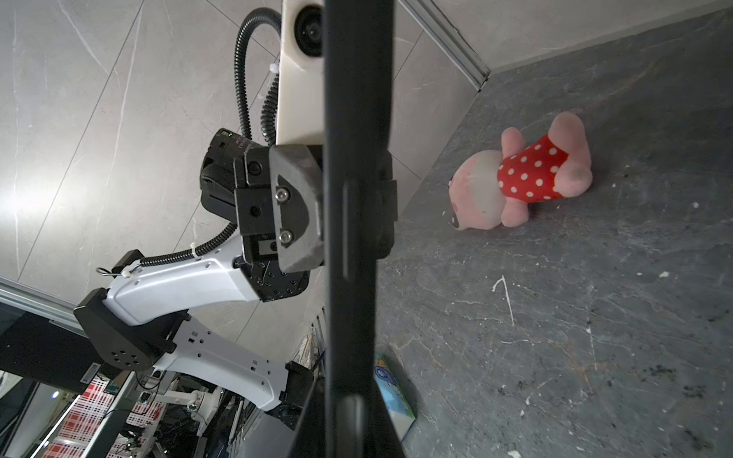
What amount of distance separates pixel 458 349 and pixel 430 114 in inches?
22.03

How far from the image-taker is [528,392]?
30.9 cm

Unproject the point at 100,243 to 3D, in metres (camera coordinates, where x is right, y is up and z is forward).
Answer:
(-0.603, -0.030, 0.583)

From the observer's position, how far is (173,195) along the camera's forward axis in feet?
1.98

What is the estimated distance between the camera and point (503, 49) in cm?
62.9

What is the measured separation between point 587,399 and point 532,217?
216mm

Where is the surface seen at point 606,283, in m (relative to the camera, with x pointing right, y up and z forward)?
(0.247, -0.053, 0.303)

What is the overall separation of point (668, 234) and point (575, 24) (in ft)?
1.27

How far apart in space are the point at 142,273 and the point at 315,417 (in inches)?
13.01

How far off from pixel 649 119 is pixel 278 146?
442 mm

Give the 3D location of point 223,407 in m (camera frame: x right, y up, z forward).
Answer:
(-0.591, -0.687, 1.094)

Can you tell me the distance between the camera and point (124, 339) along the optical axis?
31.3cm

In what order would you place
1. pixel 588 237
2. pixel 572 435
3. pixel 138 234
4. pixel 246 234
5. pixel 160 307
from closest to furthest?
pixel 246 234
pixel 572 435
pixel 160 307
pixel 588 237
pixel 138 234

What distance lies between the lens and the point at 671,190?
11.83 inches

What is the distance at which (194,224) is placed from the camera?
0.63 metres

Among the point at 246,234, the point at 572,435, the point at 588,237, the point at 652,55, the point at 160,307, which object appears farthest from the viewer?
the point at 652,55

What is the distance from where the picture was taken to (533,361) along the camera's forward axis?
1.049 feet

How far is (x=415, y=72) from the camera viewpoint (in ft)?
2.31

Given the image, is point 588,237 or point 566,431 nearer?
point 566,431

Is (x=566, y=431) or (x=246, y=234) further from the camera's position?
(x=566, y=431)

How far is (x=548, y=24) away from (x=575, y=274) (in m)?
0.44

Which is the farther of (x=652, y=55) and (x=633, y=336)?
(x=652, y=55)

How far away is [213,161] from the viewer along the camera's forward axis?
220mm
